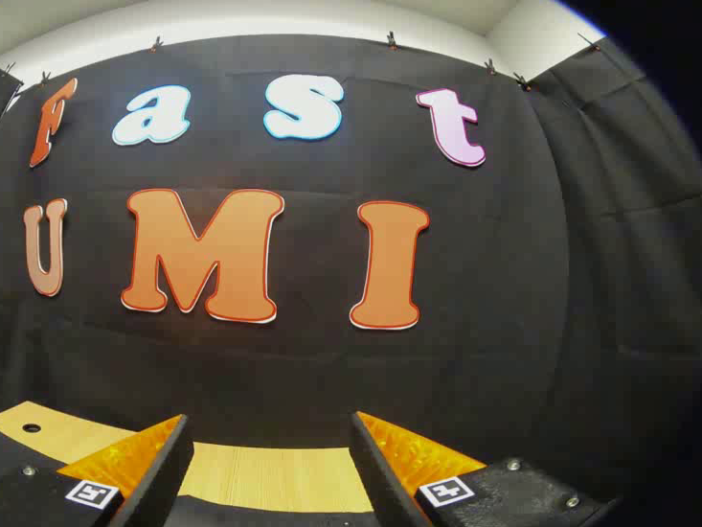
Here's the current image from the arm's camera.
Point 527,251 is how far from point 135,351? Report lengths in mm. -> About 1112 mm.
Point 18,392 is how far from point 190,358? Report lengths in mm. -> About 664 mm.
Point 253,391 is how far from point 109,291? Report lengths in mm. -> About 449 mm.
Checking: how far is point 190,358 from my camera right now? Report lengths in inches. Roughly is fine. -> About 24 in.
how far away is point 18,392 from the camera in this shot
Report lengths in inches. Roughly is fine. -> About 17 in.
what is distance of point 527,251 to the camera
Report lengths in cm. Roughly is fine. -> About 82 cm.
